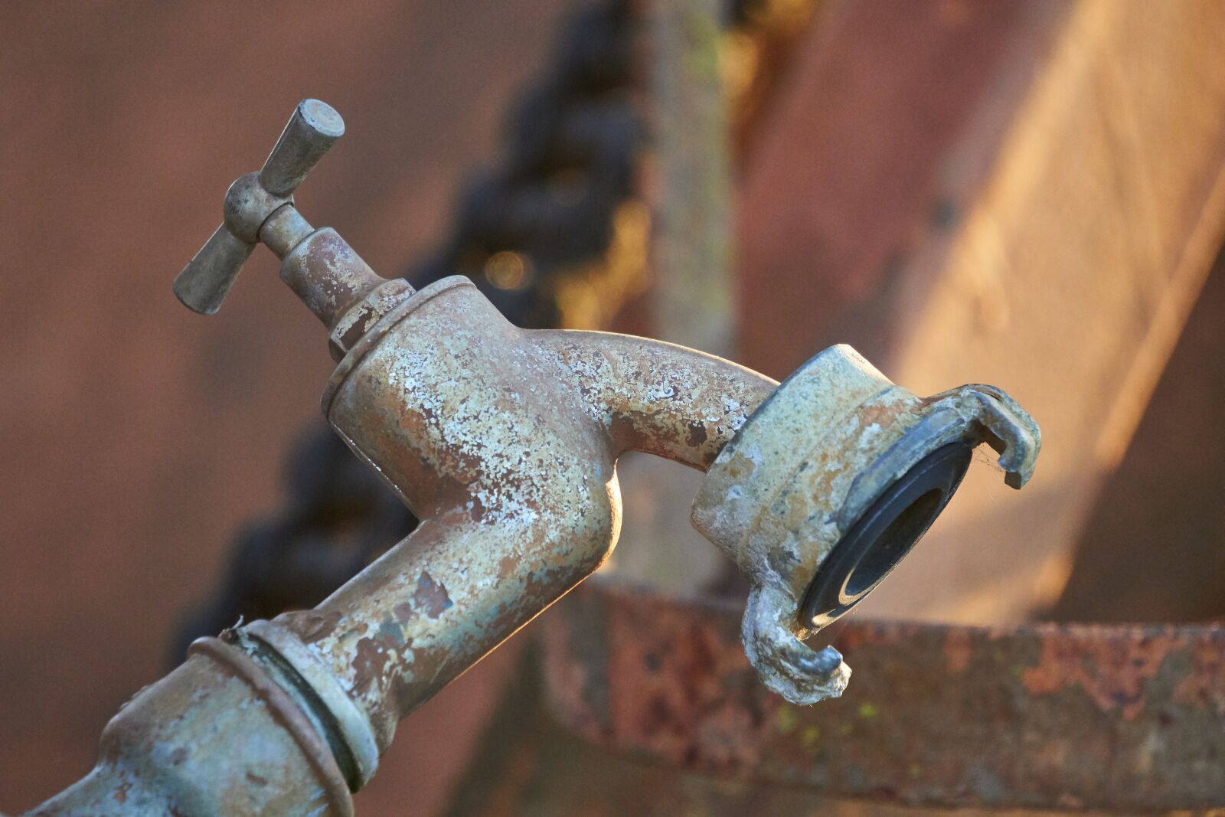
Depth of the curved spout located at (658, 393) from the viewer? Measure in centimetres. 26.4 centimetres.
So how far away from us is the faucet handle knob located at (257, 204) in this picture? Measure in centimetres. 26.1 centimetres.
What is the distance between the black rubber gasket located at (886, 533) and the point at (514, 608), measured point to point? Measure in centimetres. 5.5 centimetres.
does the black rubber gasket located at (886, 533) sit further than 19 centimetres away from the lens Yes.
